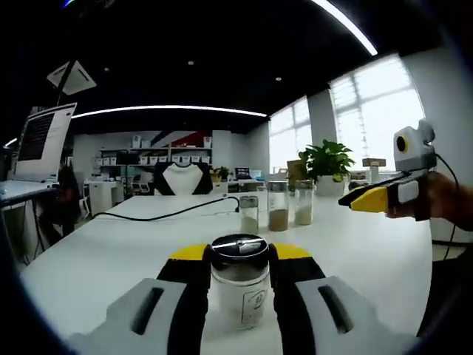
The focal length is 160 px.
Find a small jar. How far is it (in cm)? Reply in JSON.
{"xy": [278, 194], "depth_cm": 37.0}
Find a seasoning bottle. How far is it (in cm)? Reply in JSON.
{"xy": [248, 203], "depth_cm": 34.7}
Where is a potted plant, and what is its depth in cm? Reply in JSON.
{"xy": [327, 162], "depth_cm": 86.9}
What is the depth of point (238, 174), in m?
3.56
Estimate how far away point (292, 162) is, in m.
1.19
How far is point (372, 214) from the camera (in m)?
0.39
